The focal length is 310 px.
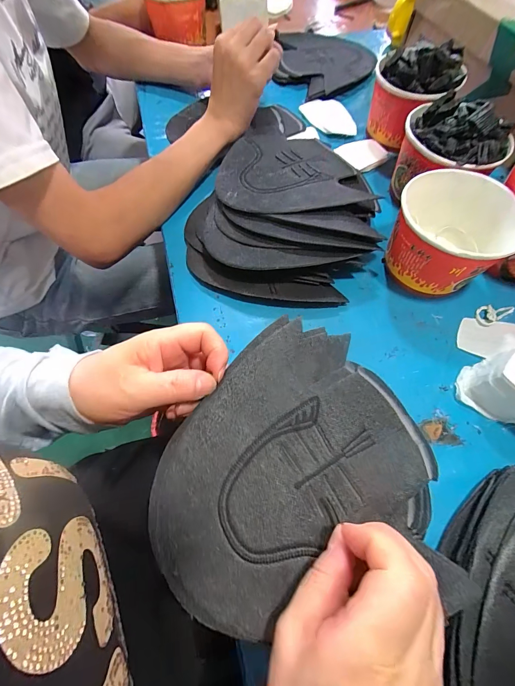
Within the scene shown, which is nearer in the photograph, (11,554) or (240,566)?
(11,554)

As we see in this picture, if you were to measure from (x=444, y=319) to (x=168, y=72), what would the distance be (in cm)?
59.5

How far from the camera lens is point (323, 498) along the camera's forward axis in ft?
0.65

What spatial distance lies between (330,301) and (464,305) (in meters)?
0.16

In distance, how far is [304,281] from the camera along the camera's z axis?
0.34 m

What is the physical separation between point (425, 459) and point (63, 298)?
1.781ft

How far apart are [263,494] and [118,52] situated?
71.9 cm

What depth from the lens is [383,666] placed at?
0.388 ft

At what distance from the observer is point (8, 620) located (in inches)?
4.82

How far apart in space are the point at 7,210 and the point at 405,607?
546 mm

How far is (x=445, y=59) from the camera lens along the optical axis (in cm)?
40.1

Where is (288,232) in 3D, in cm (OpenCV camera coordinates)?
(3.3, -11.8, 32.8)

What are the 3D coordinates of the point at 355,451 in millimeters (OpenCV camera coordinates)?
(67, 75, 211)

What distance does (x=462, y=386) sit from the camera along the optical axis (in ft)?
1.02

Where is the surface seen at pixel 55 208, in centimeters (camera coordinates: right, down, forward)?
(-21.0, -14.0, 32.0)

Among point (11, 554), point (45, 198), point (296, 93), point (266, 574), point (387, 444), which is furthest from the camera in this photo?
point (296, 93)

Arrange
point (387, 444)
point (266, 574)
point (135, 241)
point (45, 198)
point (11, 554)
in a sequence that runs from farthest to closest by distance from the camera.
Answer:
point (135, 241)
point (45, 198)
point (387, 444)
point (266, 574)
point (11, 554)

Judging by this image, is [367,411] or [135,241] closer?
[367,411]

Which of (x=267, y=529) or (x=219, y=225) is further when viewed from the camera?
(x=219, y=225)

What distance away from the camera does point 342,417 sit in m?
0.22

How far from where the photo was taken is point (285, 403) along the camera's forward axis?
0.22 m

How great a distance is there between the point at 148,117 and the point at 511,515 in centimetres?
69.8

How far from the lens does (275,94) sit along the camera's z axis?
0.54 m
